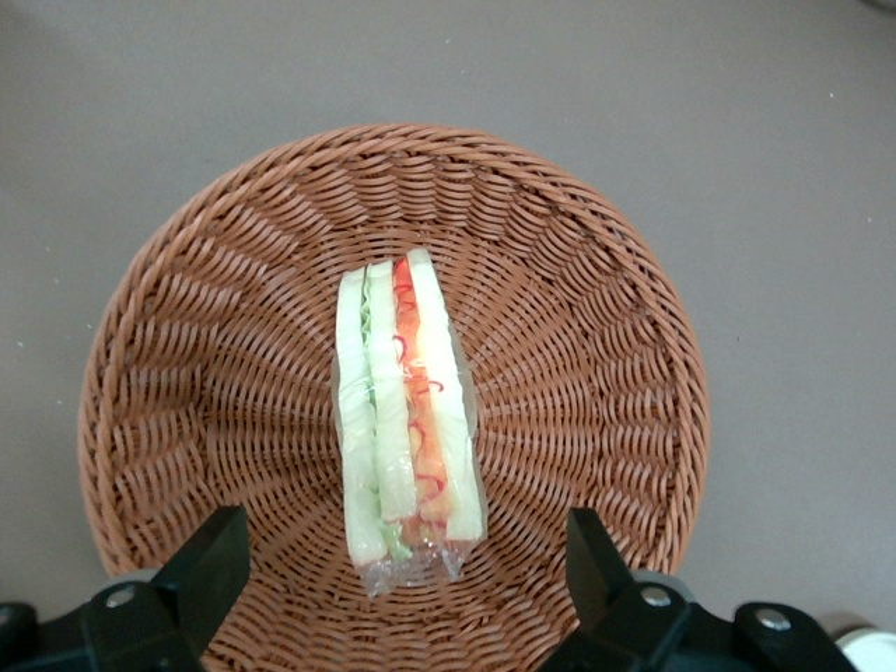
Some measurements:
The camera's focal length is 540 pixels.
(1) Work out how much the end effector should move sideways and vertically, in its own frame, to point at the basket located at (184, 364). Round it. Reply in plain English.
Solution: Aligning the claw with the basket located at (184, 364) in the gripper's frame takes 5 inches to the left and 1 inch up.
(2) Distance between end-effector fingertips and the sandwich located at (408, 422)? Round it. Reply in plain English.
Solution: From the end effector fingertips to the sandwich located at (408, 422) it is 2 inches.
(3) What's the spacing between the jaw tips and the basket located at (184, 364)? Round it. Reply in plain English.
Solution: Measured at the fingertips, my distance to the basket located at (184, 364) is 7 inches.
